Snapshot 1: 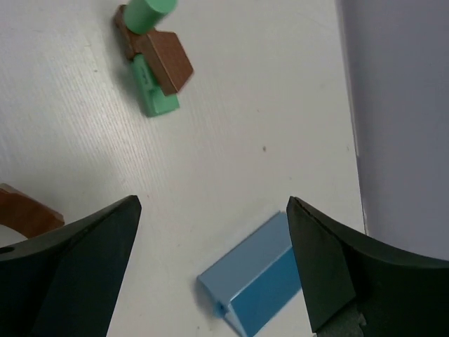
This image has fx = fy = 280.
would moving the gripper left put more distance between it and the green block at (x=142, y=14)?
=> No
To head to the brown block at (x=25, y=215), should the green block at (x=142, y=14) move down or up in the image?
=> Down
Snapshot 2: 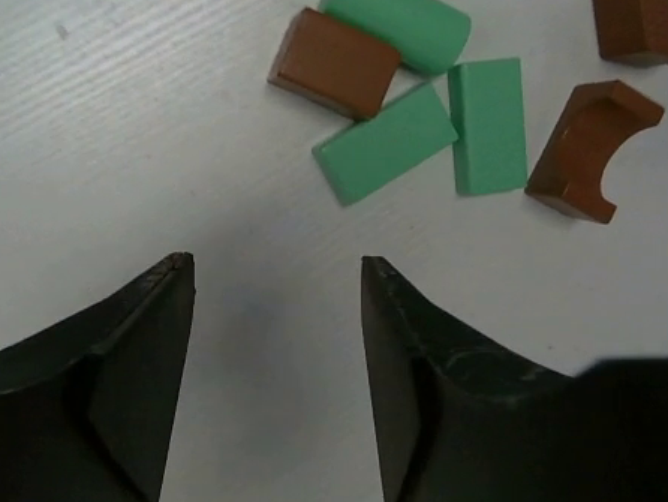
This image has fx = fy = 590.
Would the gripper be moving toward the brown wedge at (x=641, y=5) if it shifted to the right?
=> Yes
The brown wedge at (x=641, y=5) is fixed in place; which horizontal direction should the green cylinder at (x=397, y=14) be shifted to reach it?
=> Right
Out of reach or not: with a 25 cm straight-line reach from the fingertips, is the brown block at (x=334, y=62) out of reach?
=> No
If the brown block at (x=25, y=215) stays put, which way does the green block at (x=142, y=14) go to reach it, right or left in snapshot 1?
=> Left
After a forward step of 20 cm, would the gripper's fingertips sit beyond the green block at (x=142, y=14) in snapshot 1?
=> Yes
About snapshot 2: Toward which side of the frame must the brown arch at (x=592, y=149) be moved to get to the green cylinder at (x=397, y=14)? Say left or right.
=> Left
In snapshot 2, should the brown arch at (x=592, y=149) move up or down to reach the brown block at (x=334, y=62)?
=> Up
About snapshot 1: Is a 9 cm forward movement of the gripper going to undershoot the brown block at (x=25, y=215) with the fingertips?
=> No
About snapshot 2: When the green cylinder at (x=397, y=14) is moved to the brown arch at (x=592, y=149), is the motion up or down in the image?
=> Down
